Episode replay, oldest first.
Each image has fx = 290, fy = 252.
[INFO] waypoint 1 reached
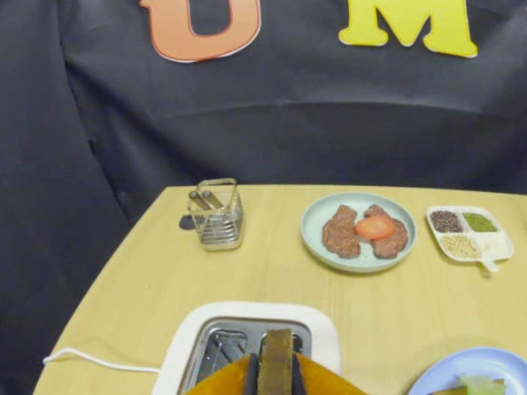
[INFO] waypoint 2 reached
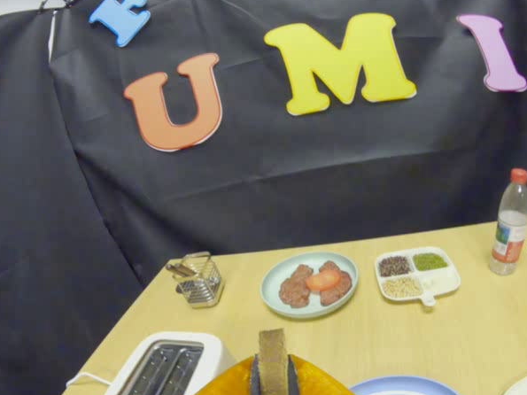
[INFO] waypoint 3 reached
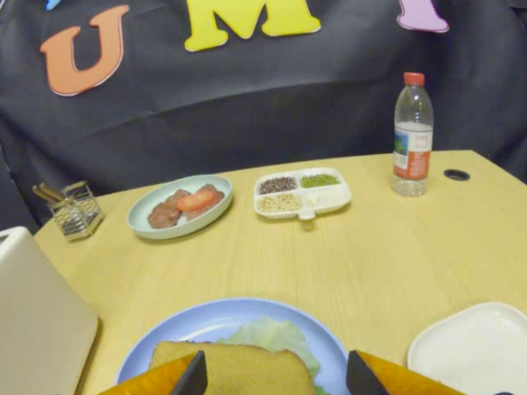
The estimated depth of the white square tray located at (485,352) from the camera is 16 centimetres.
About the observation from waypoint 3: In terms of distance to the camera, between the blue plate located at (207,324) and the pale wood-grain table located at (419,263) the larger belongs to the pale wood-grain table.
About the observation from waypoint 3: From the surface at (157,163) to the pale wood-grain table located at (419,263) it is 71 centimetres.
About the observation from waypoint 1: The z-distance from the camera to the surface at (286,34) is 56 centimetres.
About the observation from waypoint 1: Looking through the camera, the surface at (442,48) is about 50 centimetres away.
